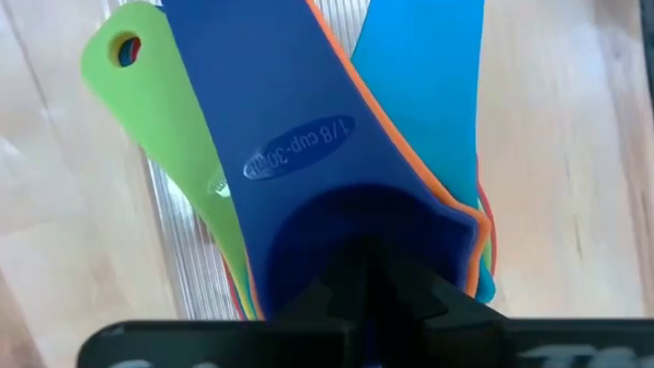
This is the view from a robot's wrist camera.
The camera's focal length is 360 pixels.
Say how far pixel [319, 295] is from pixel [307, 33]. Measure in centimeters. ~6.4 centimetres
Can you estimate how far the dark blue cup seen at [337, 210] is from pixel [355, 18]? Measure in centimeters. ~10.2 centimetres
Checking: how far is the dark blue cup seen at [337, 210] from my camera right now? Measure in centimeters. ~9.1 centimetres
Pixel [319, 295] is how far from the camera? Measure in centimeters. ~6.6 centimetres
